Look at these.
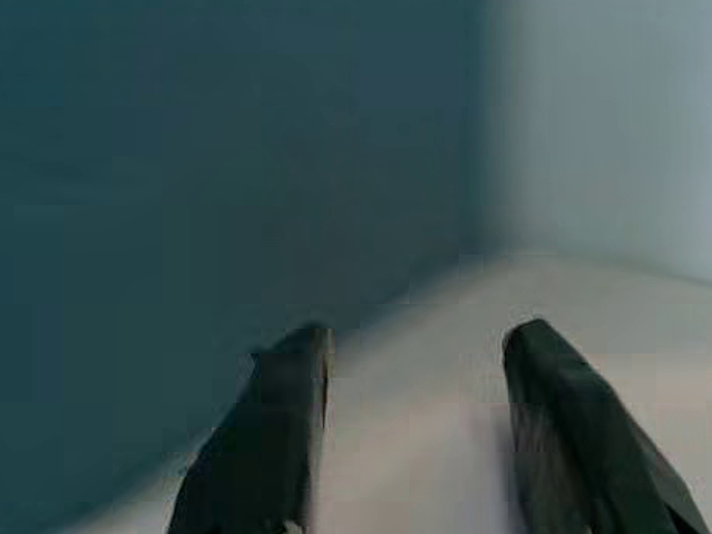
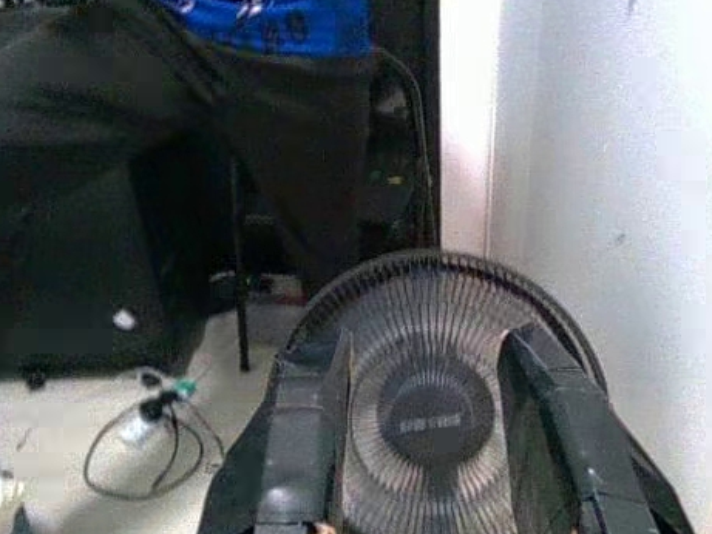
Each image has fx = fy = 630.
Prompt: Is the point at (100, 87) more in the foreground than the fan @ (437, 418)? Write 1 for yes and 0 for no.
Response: 0

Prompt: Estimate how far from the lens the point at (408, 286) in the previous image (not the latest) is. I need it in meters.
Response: 0.751 m.

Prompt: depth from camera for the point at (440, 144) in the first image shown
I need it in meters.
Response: The depth is 0.756 m.

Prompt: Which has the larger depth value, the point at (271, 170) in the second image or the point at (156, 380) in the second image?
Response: The point at (156, 380) in the second image, I'd say.

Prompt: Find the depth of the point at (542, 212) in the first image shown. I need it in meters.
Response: Estimated at 0.895 m.

